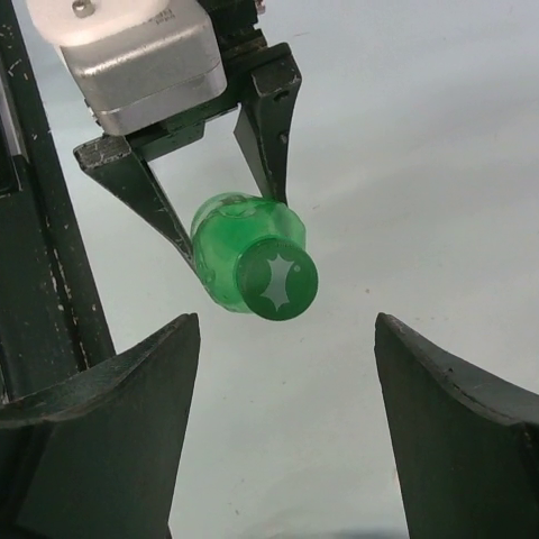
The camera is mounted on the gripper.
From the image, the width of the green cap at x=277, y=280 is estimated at 2.8 centimeters.
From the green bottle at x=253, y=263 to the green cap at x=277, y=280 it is 1.1 centimeters.
